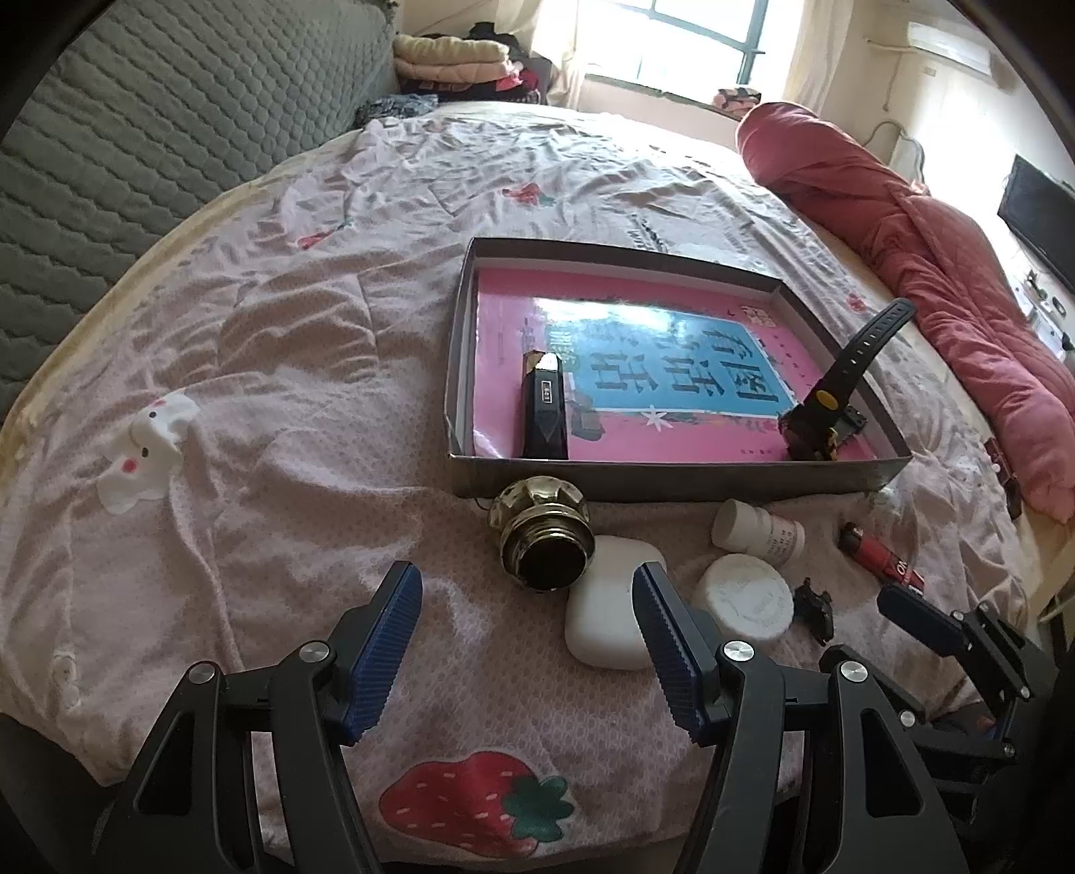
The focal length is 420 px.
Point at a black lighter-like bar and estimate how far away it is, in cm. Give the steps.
Location: (545, 409)
Endpoints: (524, 406), (565, 406)
Span in pixels = 565 − 524 = 41 px
True span ≈ 2.0 cm
Depth = focal length × true span / span in pixels = 420 × 2.0 / 41 = 20.5 cm
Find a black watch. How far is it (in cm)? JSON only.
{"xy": [836, 386], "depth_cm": 17.7}
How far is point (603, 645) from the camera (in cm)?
14.6
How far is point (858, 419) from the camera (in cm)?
23.2
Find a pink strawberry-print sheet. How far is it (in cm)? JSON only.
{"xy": [269, 403], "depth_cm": 20.0}
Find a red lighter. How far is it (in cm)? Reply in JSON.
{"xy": [881, 554], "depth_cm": 18.8}
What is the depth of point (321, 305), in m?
0.255
